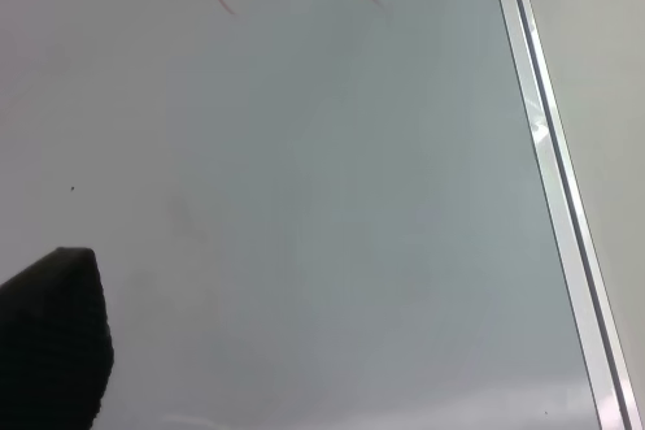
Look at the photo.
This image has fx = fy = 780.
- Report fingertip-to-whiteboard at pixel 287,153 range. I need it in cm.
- Estimated at 33.1 cm.
